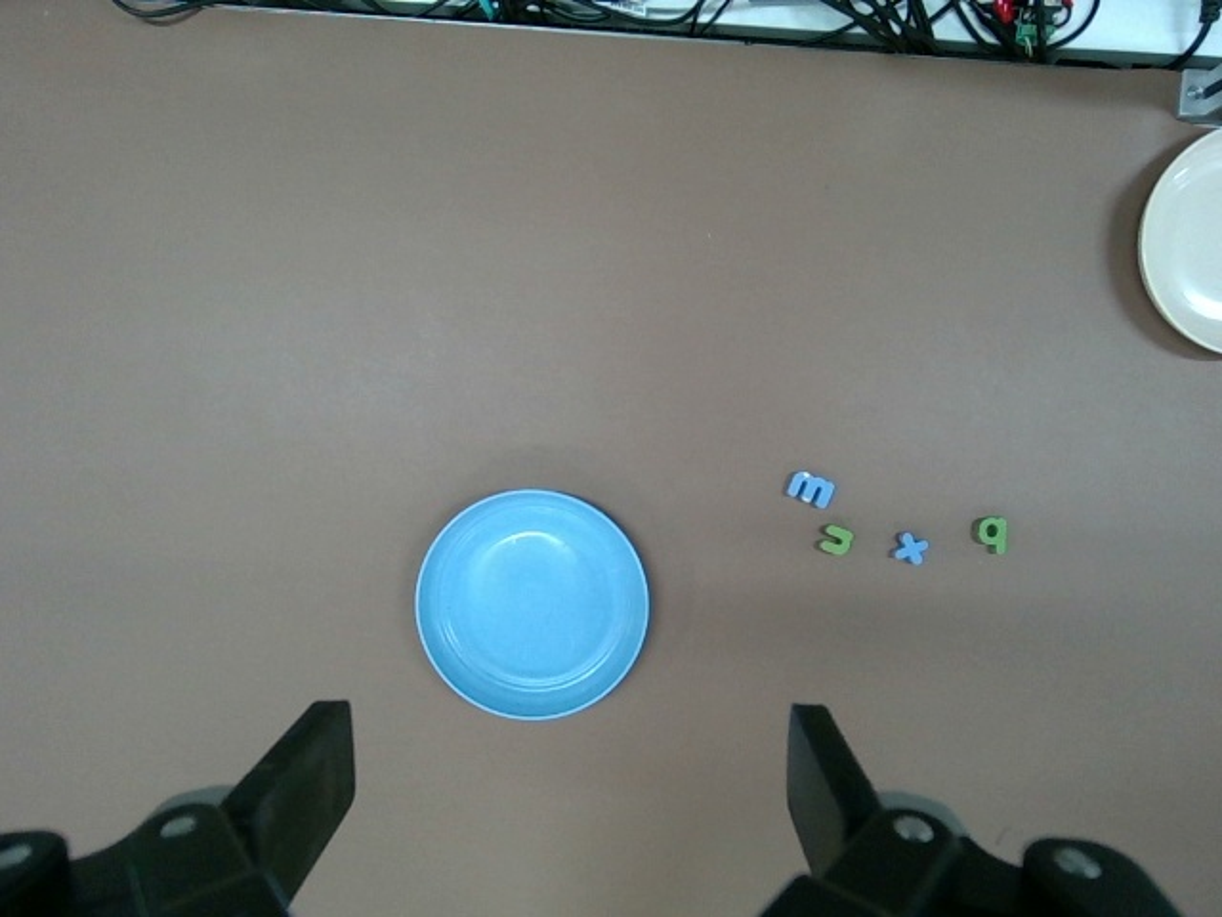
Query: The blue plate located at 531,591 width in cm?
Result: 19.9 cm.
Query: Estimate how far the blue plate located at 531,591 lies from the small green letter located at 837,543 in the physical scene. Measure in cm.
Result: 27.2 cm.
